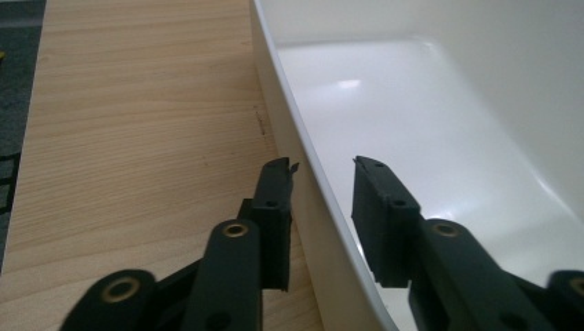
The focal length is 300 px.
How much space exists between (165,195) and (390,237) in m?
0.143

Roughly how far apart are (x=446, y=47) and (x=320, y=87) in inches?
4.96

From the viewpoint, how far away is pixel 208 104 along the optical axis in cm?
22.3

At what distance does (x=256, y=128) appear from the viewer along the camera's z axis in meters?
0.213

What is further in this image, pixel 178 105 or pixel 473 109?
pixel 473 109

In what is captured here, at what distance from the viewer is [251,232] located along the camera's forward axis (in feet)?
0.226

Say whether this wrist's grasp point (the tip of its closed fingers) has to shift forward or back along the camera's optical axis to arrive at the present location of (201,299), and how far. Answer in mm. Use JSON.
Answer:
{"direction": "back", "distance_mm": 63}

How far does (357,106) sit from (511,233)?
13.2 cm

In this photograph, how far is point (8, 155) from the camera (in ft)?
2.805

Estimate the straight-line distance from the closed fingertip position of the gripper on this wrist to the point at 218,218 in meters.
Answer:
0.082

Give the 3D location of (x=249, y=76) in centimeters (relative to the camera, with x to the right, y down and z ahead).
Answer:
(-3.5, -7.3, 24.5)

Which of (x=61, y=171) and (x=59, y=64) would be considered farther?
(x=59, y=64)

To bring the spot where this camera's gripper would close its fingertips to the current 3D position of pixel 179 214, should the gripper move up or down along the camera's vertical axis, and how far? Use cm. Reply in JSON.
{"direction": "down", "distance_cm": 2.1}

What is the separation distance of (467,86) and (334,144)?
0.140m

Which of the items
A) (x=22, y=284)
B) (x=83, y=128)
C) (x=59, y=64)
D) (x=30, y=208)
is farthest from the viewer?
(x=59, y=64)

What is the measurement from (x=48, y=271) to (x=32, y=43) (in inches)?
55.36

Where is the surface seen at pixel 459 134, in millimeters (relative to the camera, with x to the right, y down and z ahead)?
(127, -23, 226)

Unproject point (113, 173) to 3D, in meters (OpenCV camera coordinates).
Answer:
(-0.110, 0.005, 0.182)

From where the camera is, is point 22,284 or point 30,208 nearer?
point 22,284

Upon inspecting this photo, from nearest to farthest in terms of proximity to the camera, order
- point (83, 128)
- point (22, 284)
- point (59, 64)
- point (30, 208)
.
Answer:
point (22, 284) → point (30, 208) → point (83, 128) → point (59, 64)

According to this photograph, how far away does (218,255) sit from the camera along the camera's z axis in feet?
0.201

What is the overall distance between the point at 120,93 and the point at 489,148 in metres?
0.277

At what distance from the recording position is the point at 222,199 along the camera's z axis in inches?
7.07

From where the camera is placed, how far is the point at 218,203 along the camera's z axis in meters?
0.178

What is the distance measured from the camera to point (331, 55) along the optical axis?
10.38 inches

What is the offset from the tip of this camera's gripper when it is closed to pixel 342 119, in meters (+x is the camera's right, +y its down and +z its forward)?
(0.027, -0.042, 0.110)

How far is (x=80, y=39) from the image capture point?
0.250m
